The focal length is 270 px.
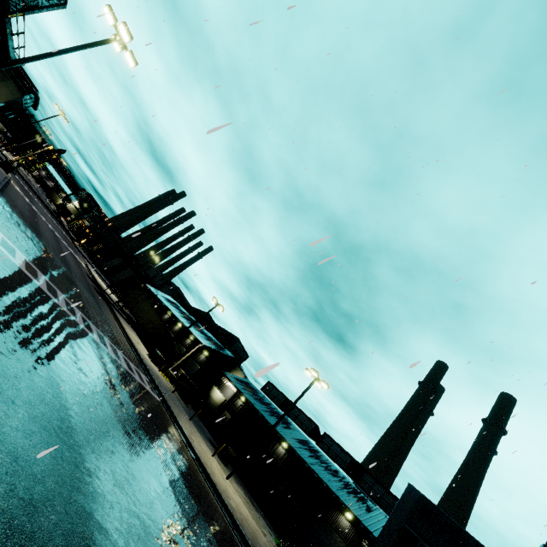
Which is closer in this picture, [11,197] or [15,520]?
[15,520]

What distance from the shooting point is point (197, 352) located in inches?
1666

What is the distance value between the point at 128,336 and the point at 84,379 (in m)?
19.4

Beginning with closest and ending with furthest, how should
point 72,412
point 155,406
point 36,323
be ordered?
point 72,412 < point 36,323 < point 155,406

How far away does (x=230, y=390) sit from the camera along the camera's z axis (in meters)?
40.8

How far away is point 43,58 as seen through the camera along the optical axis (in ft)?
41.0

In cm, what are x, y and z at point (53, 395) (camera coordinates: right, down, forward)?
(-579, 320, 719)

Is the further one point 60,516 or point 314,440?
point 314,440

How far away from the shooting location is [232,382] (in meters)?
36.1

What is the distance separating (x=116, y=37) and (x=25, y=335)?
14977 mm

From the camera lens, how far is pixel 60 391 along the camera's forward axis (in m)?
7.68

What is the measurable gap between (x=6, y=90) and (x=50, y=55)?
26.9 ft

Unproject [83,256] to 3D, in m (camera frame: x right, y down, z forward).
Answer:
(-38.92, -3.41, 55.97)

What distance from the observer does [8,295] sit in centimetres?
915

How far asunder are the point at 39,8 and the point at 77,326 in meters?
35.0

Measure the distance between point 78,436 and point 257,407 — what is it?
1142 inches

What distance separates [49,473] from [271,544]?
63.7 ft

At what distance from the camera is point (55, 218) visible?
197 ft

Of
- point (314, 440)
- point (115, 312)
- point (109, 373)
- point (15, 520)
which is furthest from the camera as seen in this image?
point (314, 440)

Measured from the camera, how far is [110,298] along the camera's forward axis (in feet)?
131

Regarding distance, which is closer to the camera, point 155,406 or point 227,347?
point 155,406

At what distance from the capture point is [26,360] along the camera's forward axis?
7.21m

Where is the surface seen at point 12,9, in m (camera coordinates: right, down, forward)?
(-25.08, -25.32, 26.27)
